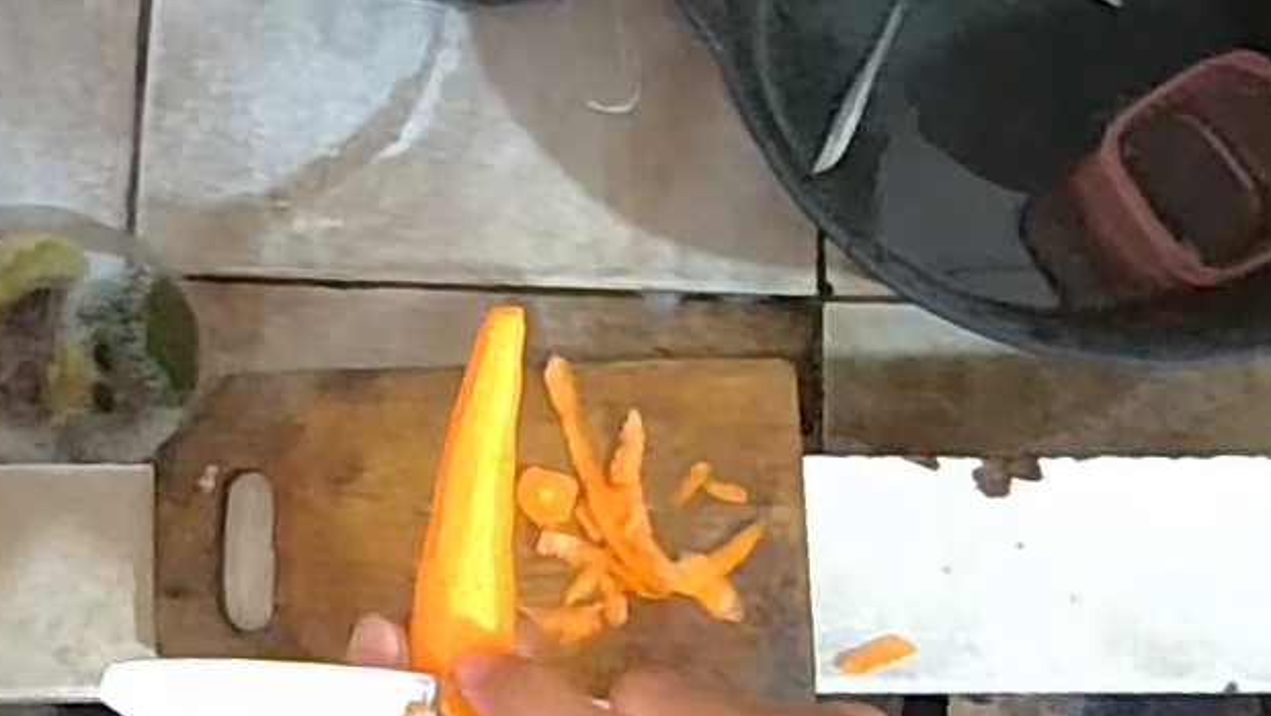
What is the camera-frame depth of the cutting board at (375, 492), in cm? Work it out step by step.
Edge pixels: (153, 526), (807, 526)
Actual size across the line of sight: about 28.2 cm
Apparent size = 807 - 153 = 654 px
Focal length: about 1270 px
Depth = focal length * actual size / apparent size = 1270 * 28.2 / 654 = 54.8 cm
